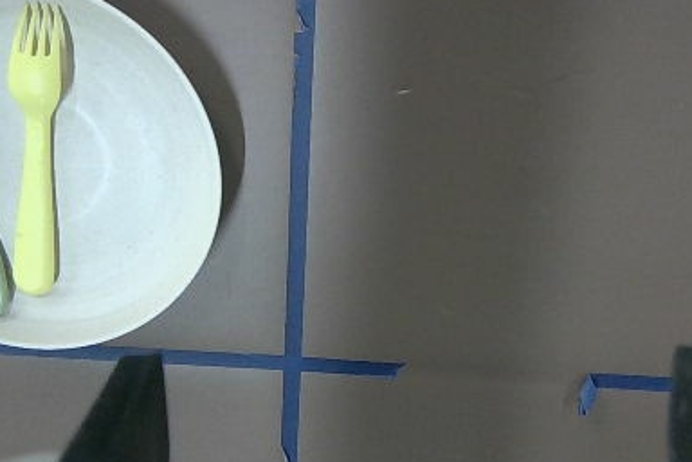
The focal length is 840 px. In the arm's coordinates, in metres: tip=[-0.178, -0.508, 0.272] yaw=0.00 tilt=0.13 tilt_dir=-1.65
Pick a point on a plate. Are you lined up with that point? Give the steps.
Plate: at (132, 190)
Going straight down, the gripper lands at: (395, 60)
Error right in the image ≈ -0.139 m
Error up in the image ≈ -0.068 m
Image right, in the arm's axes = (cos(yaw), sin(yaw)) = (cos(0.00), sin(0.00)) = (1.000, 0.000)
Image up, in the arm's axes = (-sin(yaw), cos(yaw)) = (0.000, 1.000)
Move = error right · image right + error up · image up = -0.139 · (1.000, 0.000) + (-0.068) · (0.000, 1.000) = (-0.139, -0.068) m
Goal = tip + move = (-0.178, -0.508) + (-0.139, -0.068) = (-0.317, -0.576) m
Length of the move = √((-0.139)² + (-0.068)²) = 0.155 m
Lined up (within 0.02 m)? 0.155 ≥ 0.02, so no
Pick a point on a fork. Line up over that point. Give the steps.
Fork: at (38, 172)
Going straight down, the gripper lands at: (395, 60)
Error right in the image ≈ -0.184 m
Error up in the image ≈ -0.055 m
Image right, in the arm's axes = (cos(yaw), sin(yaw)) = (cos(0.00), sin(0.00)) = (1.000, 0.000)
Image up, in the arm's axes = (-sin(yaw), cos(yaw)) = (0.000, 1.000)
Move = error right · image right + error up · image up = -0.184 · (1.000, 0.000) + (-0.055) · (0.000, 1.000) = (-0.184, -0.055) m
Goal = tip + move = (-0.178, -0.508) + (-0.184, -0.055) = (-0.362, -0.563) m
Length of the move = √((-0.184)² + (-0.055)²) = 0.192 m
Lined up before the move (within 0.02 m)? 0.192 ≥ 0.02, so no
